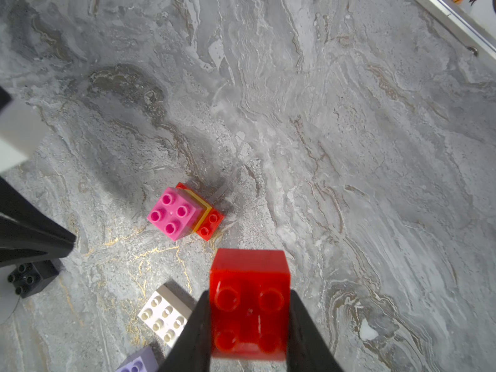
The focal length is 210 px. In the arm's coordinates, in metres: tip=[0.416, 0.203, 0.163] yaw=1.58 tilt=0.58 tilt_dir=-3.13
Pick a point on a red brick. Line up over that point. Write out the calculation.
Red brick: pixel (250, 305)
Spot straight below the gripper: (252, 303)
Offset right in the picture: about -0.002 m
Offset up in the picture: about 0.004 m
Picture right, in the arm's axes = (cos(yaw), sin(yaw)) = (cos(1.58), sin(1.58)) = (-0.009, 1.000)
Picture up, in the arm's axes = (-sin(yaw), cos(yaw)) = (-1.000, -0.009)
Move = offset right * picture right + offset up * picture up = -0.002 * (-0.009, 1.000) + 0.004 * (-1.000, -0.009) = (-0.004, -0.002) m
New position = tip + move = (0.416, 0.203) + (-0.004, -0.002) = (0.412, 0.201) m
Distance to move = sqrt((-0.004)^2 + (-0.002)^2) = 0.004 m
Lined up to begin with (within 0.02 m)? 0.004 < 0.02, so yes
